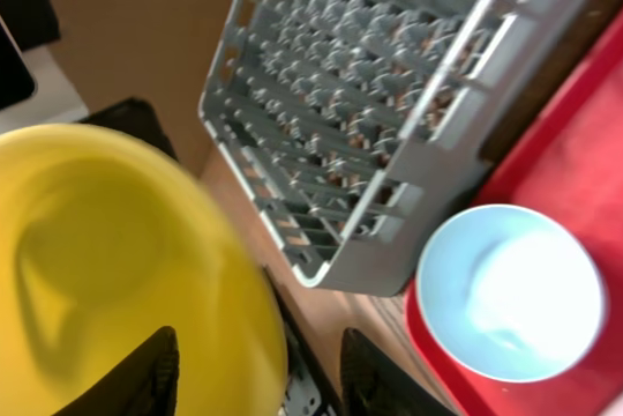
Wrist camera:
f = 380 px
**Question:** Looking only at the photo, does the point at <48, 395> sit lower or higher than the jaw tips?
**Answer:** In the photo, the point at <48, 395> appears lower than the jaw tips.

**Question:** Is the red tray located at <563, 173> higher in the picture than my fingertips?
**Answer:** Yes.

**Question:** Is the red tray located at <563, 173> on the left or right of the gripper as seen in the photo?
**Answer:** Hmm, right.

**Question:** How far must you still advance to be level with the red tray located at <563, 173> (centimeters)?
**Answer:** 18.6 cm from the fingertips.

